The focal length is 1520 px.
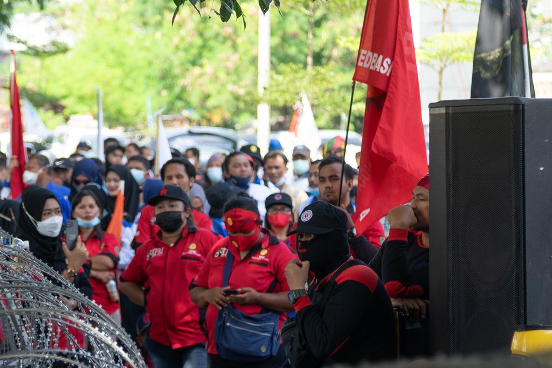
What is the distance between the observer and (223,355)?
1086cm

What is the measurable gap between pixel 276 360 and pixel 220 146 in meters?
41.2

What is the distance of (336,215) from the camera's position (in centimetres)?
834

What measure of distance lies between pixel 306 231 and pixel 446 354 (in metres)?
1.07

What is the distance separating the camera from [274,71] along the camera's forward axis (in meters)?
47.7

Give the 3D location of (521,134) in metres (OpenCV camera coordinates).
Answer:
(1.14, -0.23, 7.08)

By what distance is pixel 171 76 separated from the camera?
6816cm

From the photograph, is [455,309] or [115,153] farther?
[115,153]

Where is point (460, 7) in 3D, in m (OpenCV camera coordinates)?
(4.25, -4.07, 35.24)

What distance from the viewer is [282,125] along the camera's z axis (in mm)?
71401

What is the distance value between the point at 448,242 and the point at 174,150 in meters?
21.7

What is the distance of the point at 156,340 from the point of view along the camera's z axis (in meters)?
12.4

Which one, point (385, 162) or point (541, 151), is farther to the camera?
point (385, 162)

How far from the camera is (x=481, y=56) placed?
36.0 ft

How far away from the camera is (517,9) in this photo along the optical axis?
35.9 ft

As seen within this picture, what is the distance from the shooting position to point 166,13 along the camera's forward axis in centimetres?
6654

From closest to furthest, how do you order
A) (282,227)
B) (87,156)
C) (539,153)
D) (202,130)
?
(539,153), (282,227), (87,156), (202,130)

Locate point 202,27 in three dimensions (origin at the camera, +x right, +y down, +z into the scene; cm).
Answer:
(-297, -635, 6197)

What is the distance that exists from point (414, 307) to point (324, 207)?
73 centimetres

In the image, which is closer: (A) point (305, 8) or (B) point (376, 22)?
(B) point (376, 22)

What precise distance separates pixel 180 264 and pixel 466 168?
214 inches

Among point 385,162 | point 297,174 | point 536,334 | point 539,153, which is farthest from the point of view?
point 297,174

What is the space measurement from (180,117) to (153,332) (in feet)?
198
